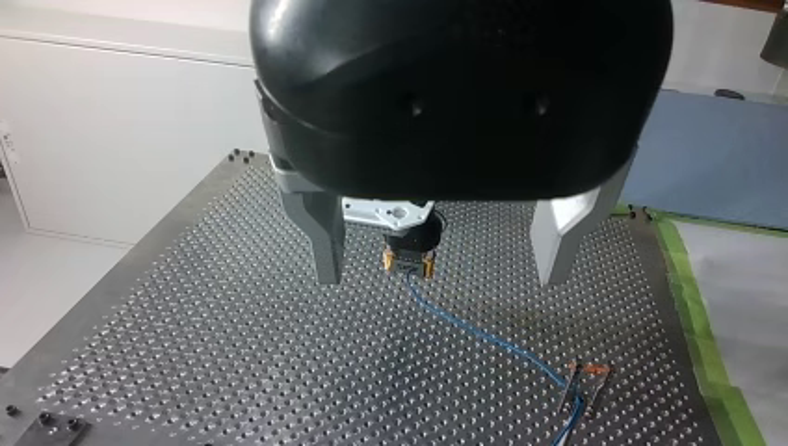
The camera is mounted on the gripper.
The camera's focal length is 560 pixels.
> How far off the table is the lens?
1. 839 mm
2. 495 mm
2.
